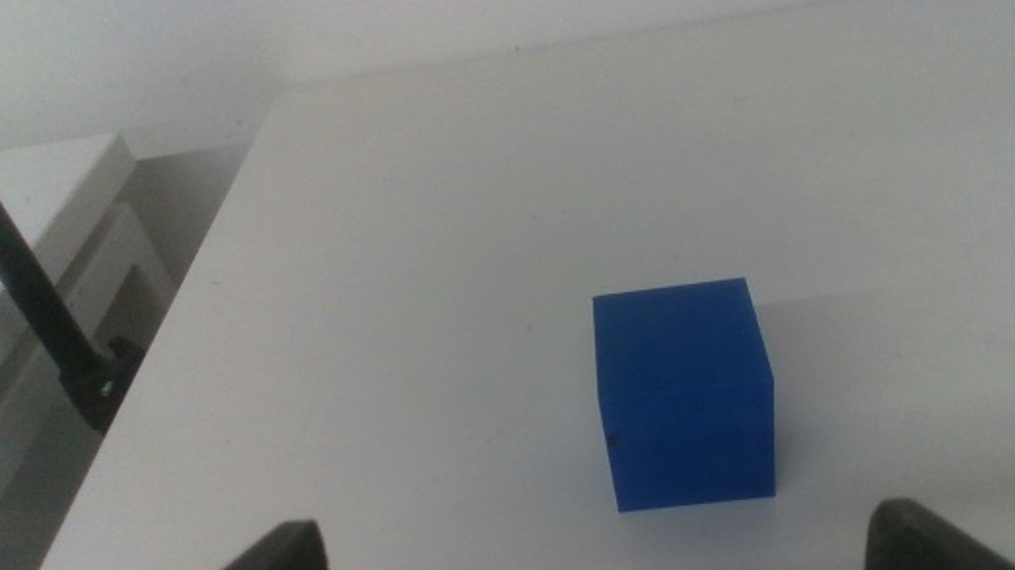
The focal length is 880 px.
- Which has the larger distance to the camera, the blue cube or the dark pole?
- the dark pole
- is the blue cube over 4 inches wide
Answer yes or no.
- no
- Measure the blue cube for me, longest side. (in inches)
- 2.5 inches
